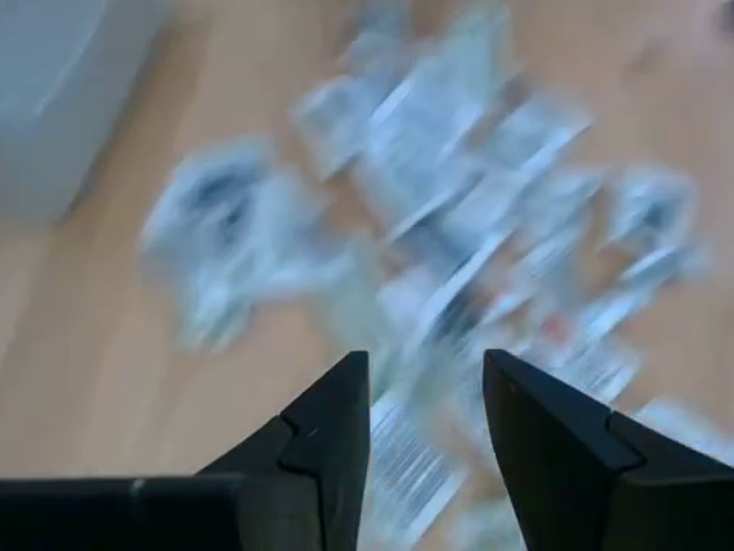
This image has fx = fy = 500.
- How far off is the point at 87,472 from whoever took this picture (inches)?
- 8.8 inches
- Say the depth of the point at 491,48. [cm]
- 32.6 centimetres
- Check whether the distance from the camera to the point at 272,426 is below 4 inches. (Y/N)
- Y
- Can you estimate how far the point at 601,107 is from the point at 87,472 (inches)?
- 13.8 inches
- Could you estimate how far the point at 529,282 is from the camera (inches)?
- 10.5 inches
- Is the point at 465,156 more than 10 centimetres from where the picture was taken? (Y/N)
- Y
